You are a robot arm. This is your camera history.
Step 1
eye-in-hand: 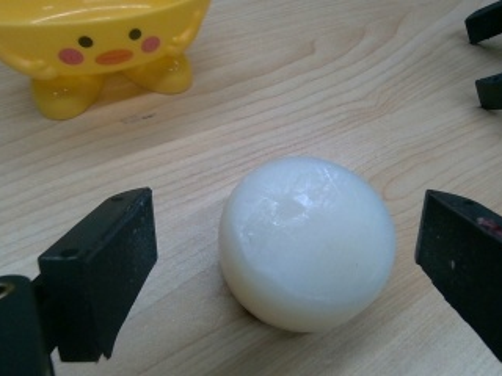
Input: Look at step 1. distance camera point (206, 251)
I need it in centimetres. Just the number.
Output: 14.9
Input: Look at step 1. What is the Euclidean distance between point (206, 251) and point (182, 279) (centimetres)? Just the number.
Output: 1.6
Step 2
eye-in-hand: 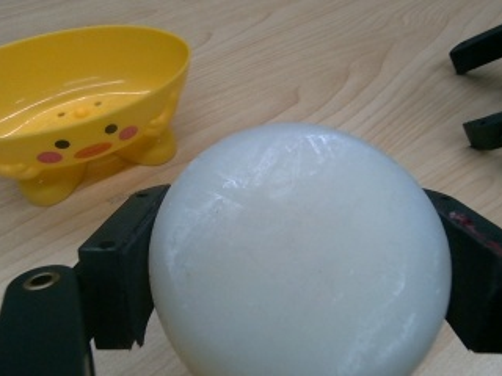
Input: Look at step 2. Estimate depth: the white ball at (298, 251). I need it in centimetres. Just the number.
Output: 6.6
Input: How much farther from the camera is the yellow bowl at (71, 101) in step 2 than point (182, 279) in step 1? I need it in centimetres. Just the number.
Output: 5.1
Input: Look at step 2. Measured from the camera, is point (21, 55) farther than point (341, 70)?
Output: no
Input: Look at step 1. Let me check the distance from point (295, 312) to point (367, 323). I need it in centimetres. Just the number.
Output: 4.6
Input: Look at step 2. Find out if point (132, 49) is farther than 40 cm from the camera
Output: no
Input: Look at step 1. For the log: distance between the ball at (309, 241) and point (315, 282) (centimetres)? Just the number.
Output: 1.3
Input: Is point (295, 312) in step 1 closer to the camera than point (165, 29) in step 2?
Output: yes
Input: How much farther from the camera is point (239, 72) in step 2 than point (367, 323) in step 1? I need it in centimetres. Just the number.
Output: 11.9
